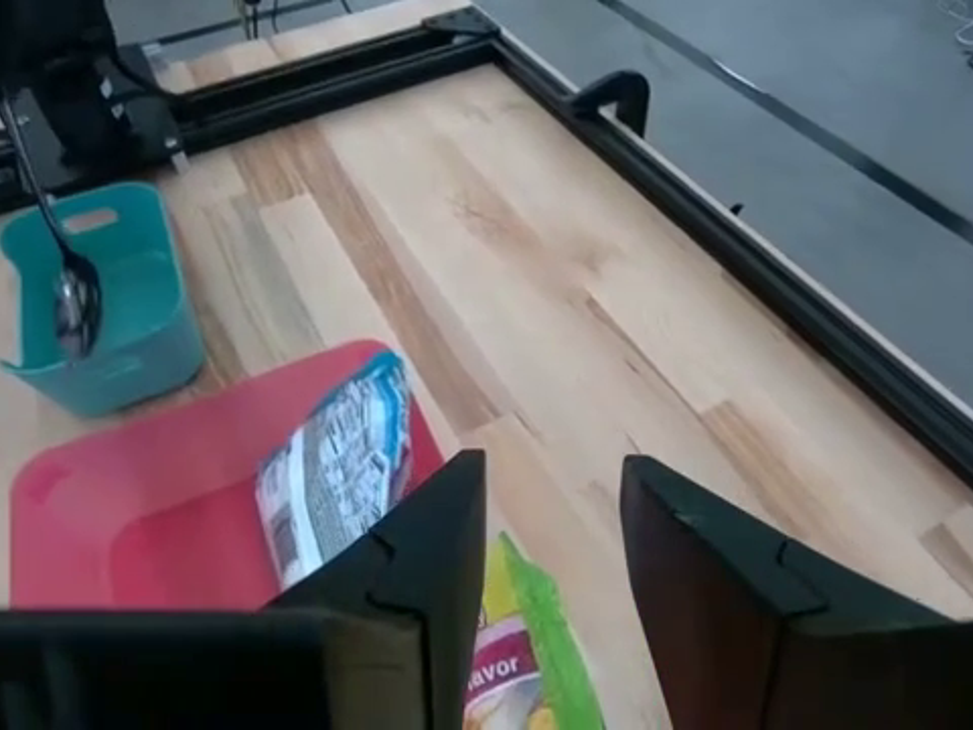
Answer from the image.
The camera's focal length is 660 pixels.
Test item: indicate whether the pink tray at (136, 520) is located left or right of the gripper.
left

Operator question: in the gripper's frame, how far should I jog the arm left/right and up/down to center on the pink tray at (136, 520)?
20.6 centimeters left; 14.8 centimeters down

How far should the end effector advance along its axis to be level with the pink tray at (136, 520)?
roughly 21.0 centimeters

